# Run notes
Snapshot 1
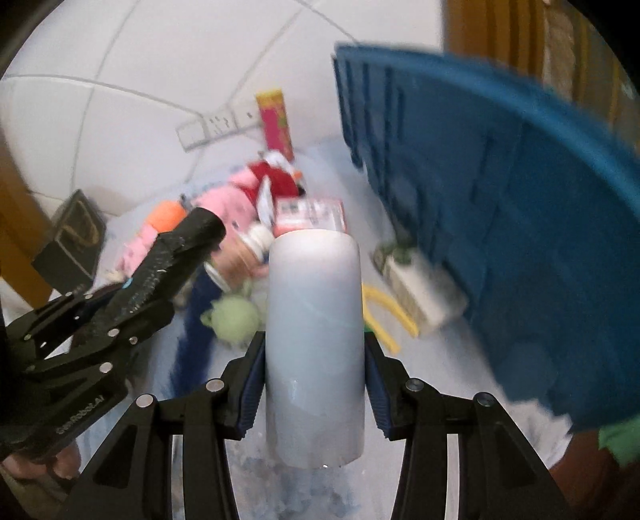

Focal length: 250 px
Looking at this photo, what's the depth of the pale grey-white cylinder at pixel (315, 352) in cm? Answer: approximately 9.3 cm
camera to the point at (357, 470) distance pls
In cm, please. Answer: approximately 20.9 cm
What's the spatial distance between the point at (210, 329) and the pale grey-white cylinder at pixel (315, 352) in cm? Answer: approximately 28.9 cm
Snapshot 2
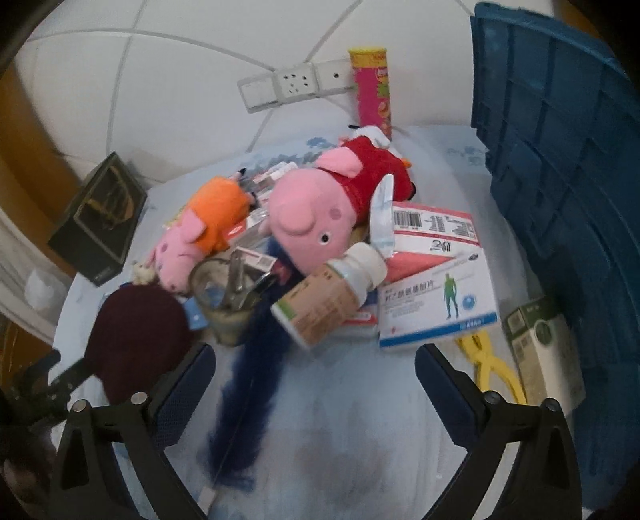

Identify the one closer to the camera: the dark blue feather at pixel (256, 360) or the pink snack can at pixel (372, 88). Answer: the dark blue feather
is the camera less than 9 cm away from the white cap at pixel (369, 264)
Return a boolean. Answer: false
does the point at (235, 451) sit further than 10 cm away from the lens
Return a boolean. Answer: true
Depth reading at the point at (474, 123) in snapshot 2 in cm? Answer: approximately 24.5 cm
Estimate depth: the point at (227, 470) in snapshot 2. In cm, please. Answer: approximately 19.5 cm
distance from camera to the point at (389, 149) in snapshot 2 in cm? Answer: approximately 34.9 cm
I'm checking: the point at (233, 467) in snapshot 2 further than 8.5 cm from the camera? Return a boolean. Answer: true
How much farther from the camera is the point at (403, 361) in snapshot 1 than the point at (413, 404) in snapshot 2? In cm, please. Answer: 7.8 cm
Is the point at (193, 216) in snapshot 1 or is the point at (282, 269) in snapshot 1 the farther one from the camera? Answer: the point at (193, 216) in snapshot 1
